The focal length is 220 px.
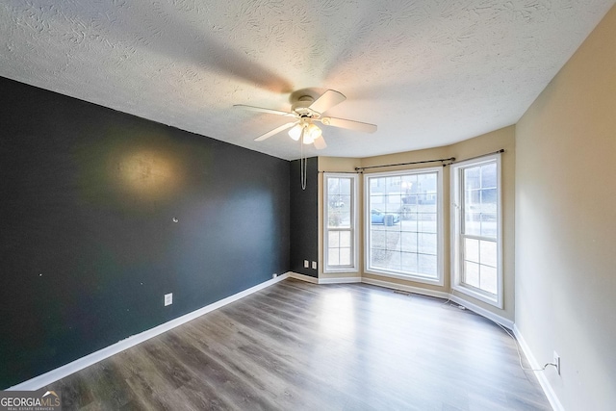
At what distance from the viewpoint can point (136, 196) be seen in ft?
7.37

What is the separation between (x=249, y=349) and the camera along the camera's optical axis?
2.13 metres

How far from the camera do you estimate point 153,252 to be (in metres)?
2.38

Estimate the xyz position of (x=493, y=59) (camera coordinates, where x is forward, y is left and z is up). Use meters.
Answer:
(1.36, -1.14, 0.90)

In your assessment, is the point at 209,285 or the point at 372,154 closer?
the point at 209,285

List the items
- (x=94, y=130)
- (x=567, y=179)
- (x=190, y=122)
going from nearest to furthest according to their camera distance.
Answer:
(x=567, y=179), (x=94, y=130), (x=190, y=122)

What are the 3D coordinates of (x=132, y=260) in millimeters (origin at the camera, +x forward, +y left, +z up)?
(2215, 1751, -547)

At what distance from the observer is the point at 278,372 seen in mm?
1831

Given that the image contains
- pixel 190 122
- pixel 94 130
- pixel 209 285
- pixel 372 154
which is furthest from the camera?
pixel 372 154

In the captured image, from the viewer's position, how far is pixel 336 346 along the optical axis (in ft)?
7.11

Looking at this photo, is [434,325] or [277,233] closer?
[434,325]

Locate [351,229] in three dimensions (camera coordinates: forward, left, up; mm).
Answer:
(4055, -799, -439)

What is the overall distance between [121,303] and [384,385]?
8.02 ft

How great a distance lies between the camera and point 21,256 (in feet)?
5.30

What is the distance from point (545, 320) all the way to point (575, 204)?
3.25ft

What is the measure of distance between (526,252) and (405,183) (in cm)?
183

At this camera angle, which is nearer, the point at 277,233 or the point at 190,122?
the point at 190,122

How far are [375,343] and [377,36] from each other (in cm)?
252

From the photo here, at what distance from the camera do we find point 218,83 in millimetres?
1644

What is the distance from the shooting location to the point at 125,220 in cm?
217

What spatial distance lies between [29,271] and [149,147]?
1.37 m

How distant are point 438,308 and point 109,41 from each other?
13.3ft

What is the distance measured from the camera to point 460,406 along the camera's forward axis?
1.51 m
